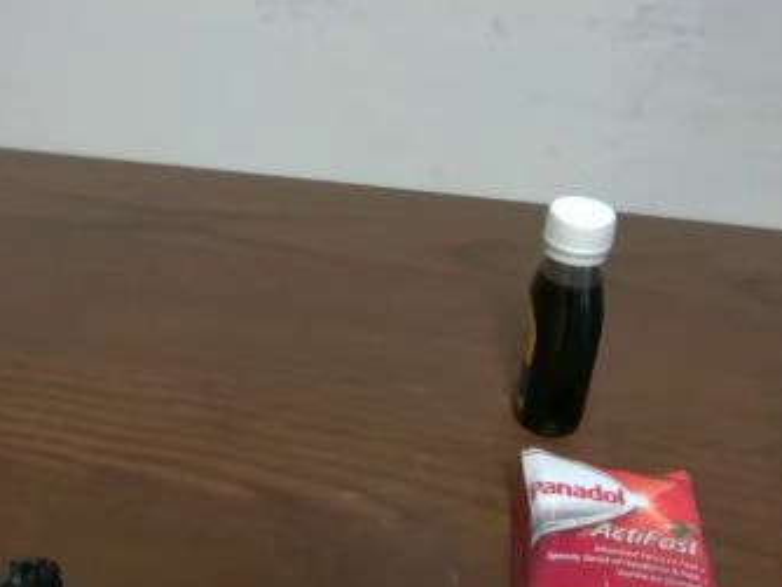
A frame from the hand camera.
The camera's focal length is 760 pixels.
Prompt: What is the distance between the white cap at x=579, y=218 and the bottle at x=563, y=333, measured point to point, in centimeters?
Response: Just about 5.2 centimeters.

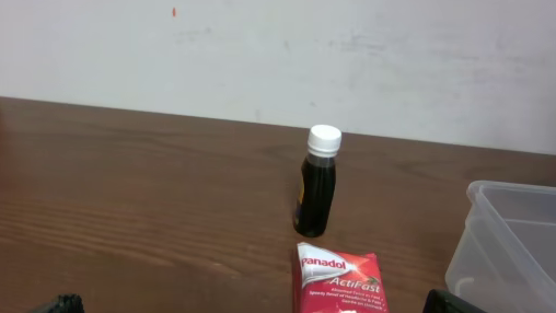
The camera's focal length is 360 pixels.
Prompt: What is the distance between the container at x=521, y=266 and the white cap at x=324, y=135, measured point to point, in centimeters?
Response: Just about 17.1 centimeters.

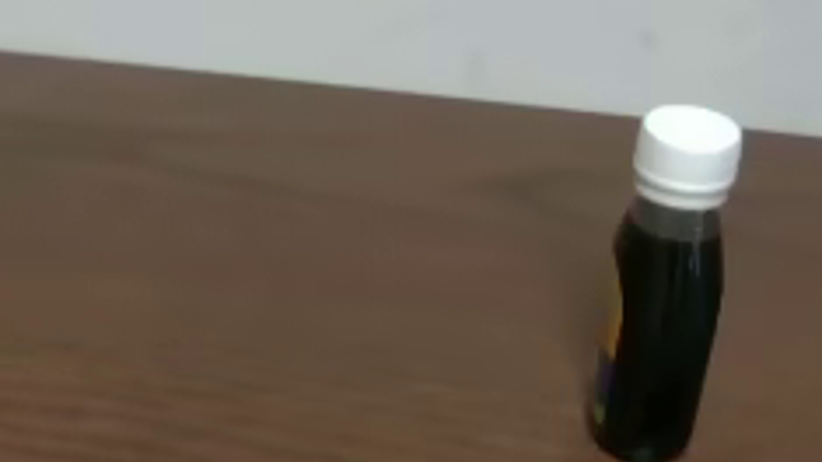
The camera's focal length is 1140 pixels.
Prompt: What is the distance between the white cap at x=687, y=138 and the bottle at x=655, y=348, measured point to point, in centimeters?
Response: Just about 6.6 centimeters.

